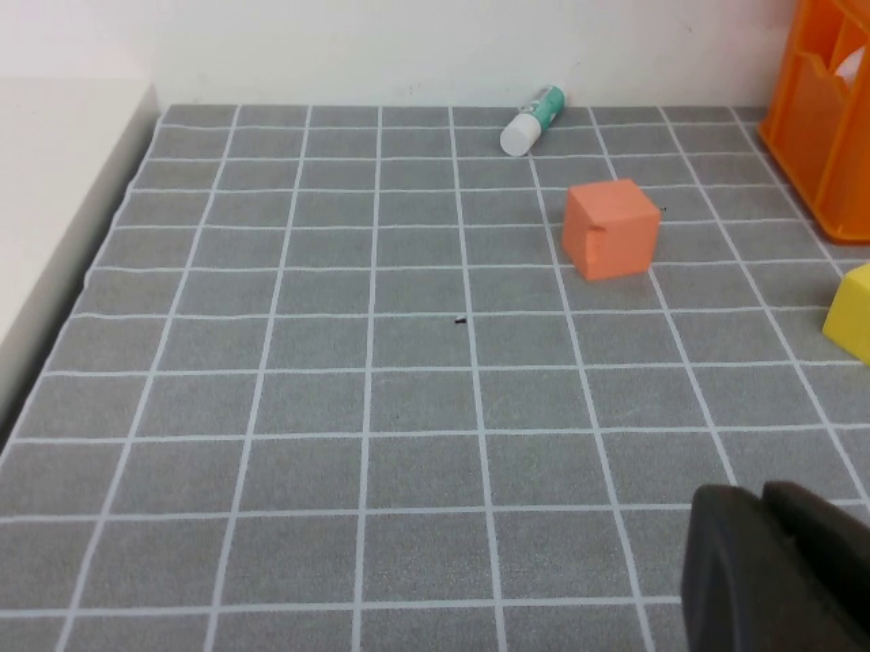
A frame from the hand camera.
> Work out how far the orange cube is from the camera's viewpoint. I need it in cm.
41.0 centimetres
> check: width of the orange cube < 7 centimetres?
yep
